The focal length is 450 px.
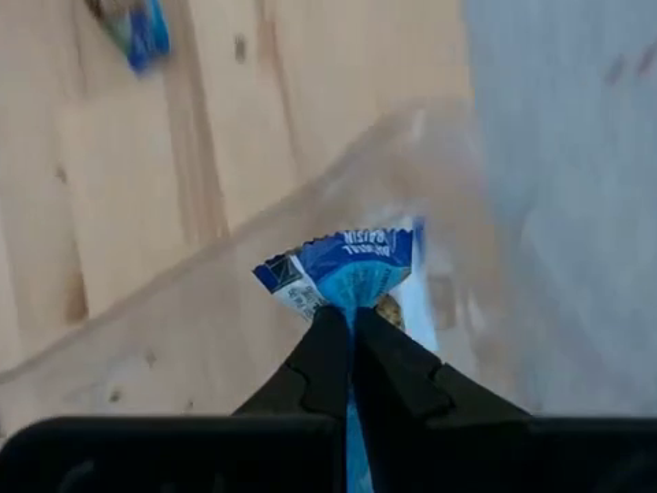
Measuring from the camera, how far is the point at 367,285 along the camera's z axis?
4.24 inches

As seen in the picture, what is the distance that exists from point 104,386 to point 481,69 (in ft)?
0.945

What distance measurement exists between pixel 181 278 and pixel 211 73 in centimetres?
12.3

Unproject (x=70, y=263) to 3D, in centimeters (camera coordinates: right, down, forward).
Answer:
(-15.9, 1.1, 26.3)

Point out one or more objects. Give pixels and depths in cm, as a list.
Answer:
- blue-wrapped granola bar [346,271]: 10.8 cm

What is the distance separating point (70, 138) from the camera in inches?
10.39

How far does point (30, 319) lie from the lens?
0.867ft

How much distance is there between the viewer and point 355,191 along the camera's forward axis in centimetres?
25.4

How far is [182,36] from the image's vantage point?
0.260m

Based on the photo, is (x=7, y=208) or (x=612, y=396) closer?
(x=612, y=396)

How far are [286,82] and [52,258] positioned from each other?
0.179 metres

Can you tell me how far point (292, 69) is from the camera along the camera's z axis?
0.257m

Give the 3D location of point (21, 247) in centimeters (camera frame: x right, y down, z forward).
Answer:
(-19.2, 0.0, 26.5)

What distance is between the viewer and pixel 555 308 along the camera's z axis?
247mm

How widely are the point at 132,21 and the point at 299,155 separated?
4.69 inches

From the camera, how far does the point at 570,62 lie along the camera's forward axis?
0.248m
